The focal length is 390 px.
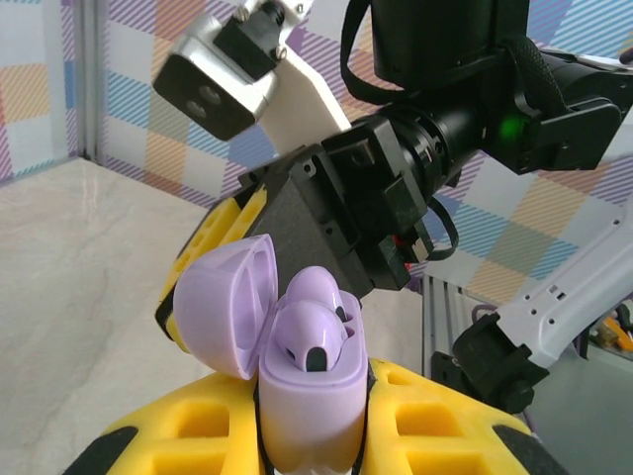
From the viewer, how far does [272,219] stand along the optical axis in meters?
0.13

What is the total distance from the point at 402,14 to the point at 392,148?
7.3cm

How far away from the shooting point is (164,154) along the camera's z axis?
0.79 metres

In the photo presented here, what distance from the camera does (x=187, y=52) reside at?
5.52 inches

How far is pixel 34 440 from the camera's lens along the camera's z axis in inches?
13.30

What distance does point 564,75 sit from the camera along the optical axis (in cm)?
20.5

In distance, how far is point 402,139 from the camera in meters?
0.18

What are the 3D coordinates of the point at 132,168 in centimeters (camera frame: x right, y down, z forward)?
(-38.2, -15.0, 82.6)

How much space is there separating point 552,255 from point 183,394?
0.77m

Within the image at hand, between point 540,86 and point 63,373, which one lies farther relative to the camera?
point 63,373

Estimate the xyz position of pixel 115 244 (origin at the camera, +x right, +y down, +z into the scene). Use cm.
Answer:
(-29.2, 0.9, 57.7)

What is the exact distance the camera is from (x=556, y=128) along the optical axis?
196 mm

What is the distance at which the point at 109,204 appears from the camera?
0.66m

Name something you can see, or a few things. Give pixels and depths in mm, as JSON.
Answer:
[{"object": "purple case", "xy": [308, 422], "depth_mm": 64}]

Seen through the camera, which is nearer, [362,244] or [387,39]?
[362,244]

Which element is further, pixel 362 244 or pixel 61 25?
pixel 61 25

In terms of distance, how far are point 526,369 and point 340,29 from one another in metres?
0.54

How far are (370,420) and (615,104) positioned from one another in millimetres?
244
